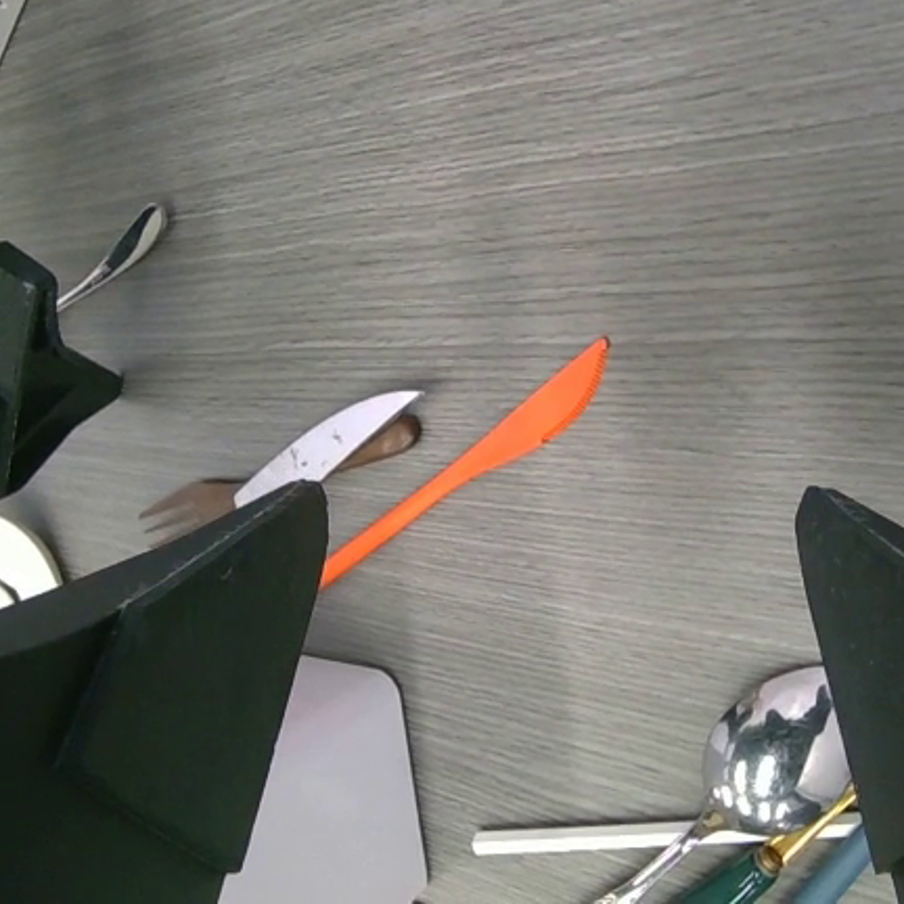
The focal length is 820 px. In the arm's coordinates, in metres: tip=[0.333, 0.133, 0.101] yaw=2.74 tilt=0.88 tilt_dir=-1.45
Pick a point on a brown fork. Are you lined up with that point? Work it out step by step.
Brown fork: pixel (189, 507)
Spot straight below the gripper: (727, 430)
Error right in the image ≈ -0.234 m
Error up in the image ≈ -0.055 m
Image right, in the arm's axes = (cos(yaw), sin(yaw)) = (cos(2.74), sin(2.74)) = (-0.920, 0.391)
Image up, in the arm's axes = (-sin(yaw), cos(yaw)) = (-0.391, -0.920)
Move = error right × image right + error up × image up = -0.234 × (-0.920, 0.391) + (-0.055) × (-0.391, -0.920) = (0.237, -0.041) m
New position = tip + move = (0.333, 0.133) + (0.237, -0.041) = (0.570, 0.092) m
Distance to move = √(0.237² + (-0.041)²) = 0.241 m
Lined up (within 0.02 m)? 0.241 ≥ 0.02, so no
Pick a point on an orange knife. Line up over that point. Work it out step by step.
Orange knife: pixel (557, 402)
Spot straight below the gripper: (727, 430)
Error right in the image ≈ -0.053 m
Error up in the image ≈ 0.004 m
Image right, in the arm's axes = (cos(yaw), sin(yaw)) = (cos(2.74), sin(2.74)) = (-0.920, 0.391)
Image up, in the arm's axes = (-sin(yaw), cos(yaw)) = (-0.391, -0.920)
Move = error right × image right + error up × image up = -0.053 × (-0.920, 0.391) + 0.004 × (-0.391, -0.920) = (0.047, -0.024) m
New position = tip + move = (0.333, 0.133) + (0.047, -0.024) = (0.380, 0.109) m
Distance to move = √(0.047² + (-0.024)²) = 0.053 m
Lined up before moving (within 0.02 m)? 0.053 ≥ 0.02, so no
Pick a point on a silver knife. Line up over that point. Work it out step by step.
Silver knife: pixel (310, 459)
Spot straight below the gripper: (727, 430)
Error right in the image ≈ -0.149 m
Error up in the image ≈ -0.023 m
Image right, in the arm's axes = (cos(yaw), sin(yaw)) = (cos(2.74), sin(2.74)) = (-0.920, 0.391)
Image up, in the arm's axes = (-sin(yaw), cos(yaw)) = (-0.391, -0.920)
Move = error right × image right + error up × image up = -0.149 × (-0.920, 0.391) + (-0.023) × (-0.391, -0.920) = (0.146, -0.037) m
New position = tip + move = (0.333, 0.133) + (0.146, -0.037) = (0.479, 0.096) m
Distance to move = √(0.146² + (-0.037)²) = 0.151 m
Lined up before moving (within 0.02 m)? 0.151 ≥ 0.02, so no
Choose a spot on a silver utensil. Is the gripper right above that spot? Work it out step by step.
Silver utensil: pixel (775, 762)
Spot straight below the gripper: (727, 430)
Error right in the image ≈ 0.017 m
Error up in the image ≈ -0.092 m
Image right, in the arm's axes = (cos(yaw), sin(yaw)) = (cos(2.74), sin(2.74)) = (-0.920, 0.391)
Image up, in the arm's axes = (-sin(yaw), cos(yaw)) = (-0.391, -0.920)
Move = error right × image right + error up × image up = 0.017 × (-0.920, 0.391) + (-0.092) × (-0.391, -0.920) = (0.020, 0.091) m
New position = tip + move = (0.333, 0.133) + (0.020, 0.091) = (0.353, 0.224) m
Distance to move = √(0.020² + 0.091²) = 0.093 m
Lined up (within 0.02 m)? 0.093 ≥ 0.02, so no
